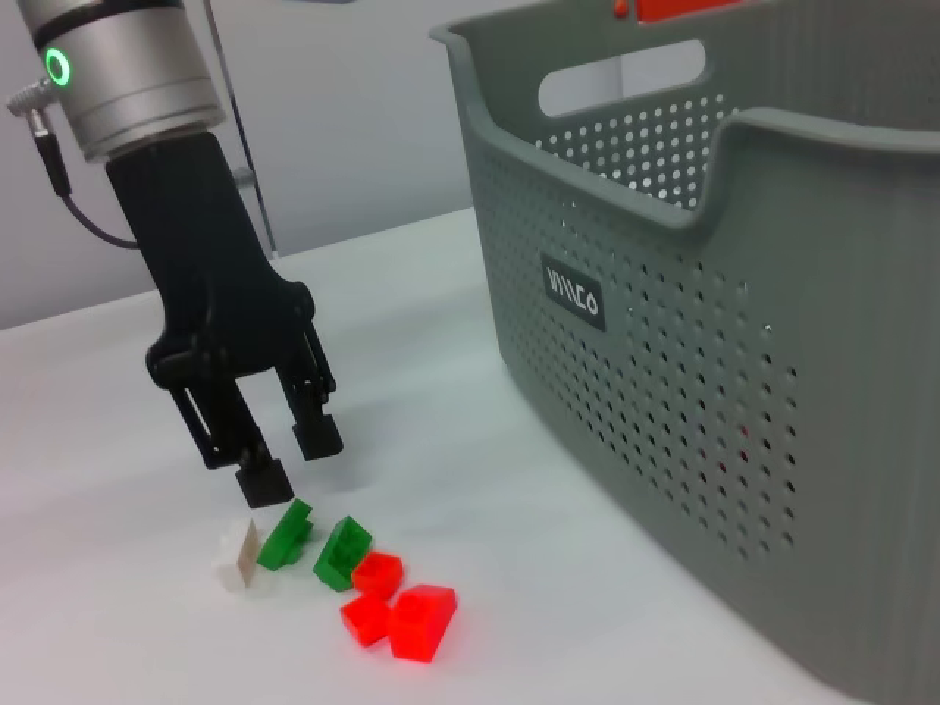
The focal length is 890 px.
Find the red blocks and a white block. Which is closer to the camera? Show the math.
Red blocks: pixel (400, 619), depth: about 35.2 cm
White block: pixel (237, 558), depth: about 39.9 cm
Depths: 35.2 < 39.9
Answer: red blocks
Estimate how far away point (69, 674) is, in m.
0.371
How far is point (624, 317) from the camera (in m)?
0.337
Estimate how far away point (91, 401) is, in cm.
58.7
